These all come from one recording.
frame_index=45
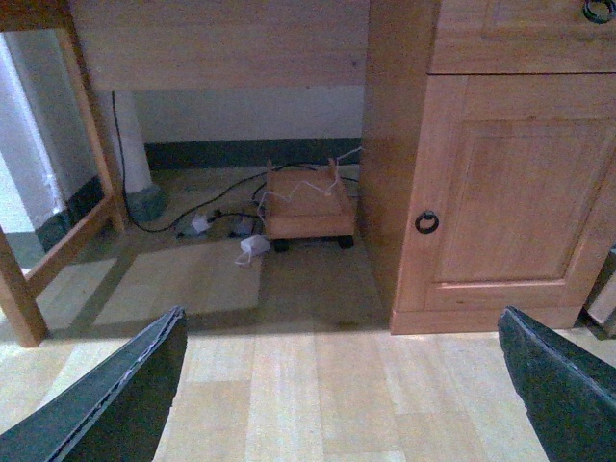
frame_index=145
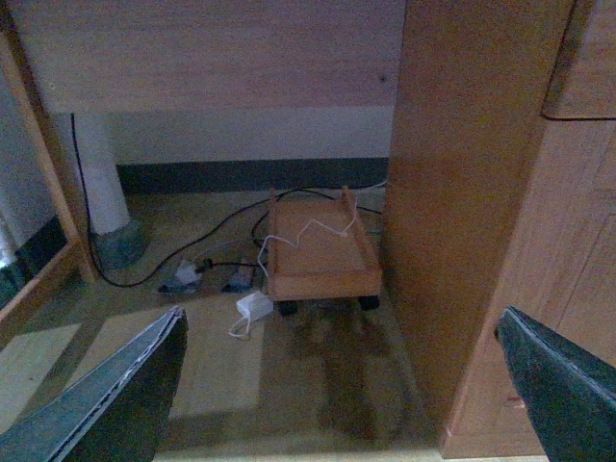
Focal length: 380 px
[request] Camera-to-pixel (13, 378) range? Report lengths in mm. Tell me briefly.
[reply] The camera sees pixel (13, 378) at a depth of 722 millimeters.
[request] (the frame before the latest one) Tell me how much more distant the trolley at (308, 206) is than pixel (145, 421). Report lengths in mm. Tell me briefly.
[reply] Depth-wise, the trolley at (308, 206) exceeds pixel (145, 421) by 1124 millimeters.
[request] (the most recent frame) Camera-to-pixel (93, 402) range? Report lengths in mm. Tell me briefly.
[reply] Pixel (93, 402) appears at a camera distance of 67 millimeters.
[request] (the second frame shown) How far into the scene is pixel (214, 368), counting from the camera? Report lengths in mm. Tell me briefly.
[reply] From where the picture was taken, pixel (214, 368) is about 752 millimeters away.
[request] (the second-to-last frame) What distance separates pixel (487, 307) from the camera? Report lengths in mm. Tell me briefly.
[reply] The z-distance from the camera to pixel (487, 307) is 793 millimeters.
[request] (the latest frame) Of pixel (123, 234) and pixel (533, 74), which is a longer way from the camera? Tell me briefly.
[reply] Between pixel (123, 234) and pixel (533, 74), the greater distance from the camera belongs to pixel (123, 234).
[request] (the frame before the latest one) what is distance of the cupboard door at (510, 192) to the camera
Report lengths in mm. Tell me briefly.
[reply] Relative to the camera, the cupboard door at (510, 192) sits at a depth of 673 millimeters.
